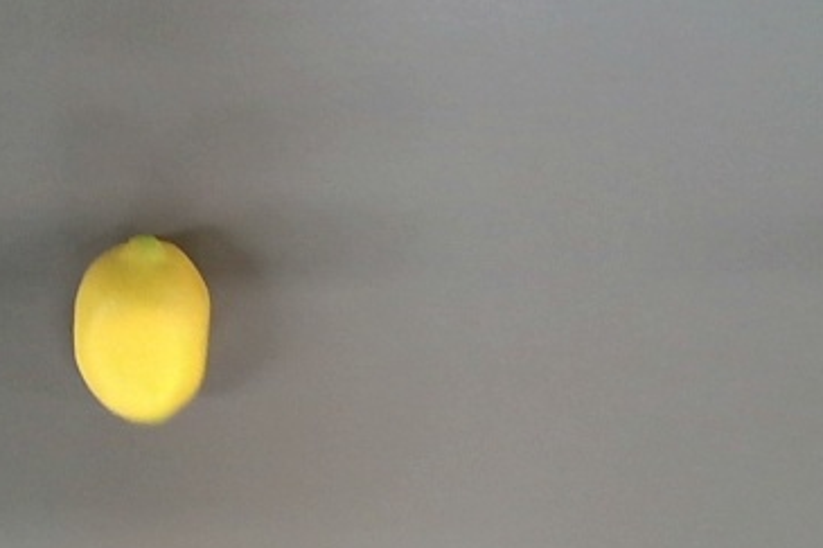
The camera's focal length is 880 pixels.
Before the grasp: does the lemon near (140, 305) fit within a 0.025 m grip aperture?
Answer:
no
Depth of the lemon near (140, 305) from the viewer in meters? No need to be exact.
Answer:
The camera is 0.39 m from the lemon near (140, 305).
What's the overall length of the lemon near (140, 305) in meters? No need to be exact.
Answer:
I'd say 0.09 m.
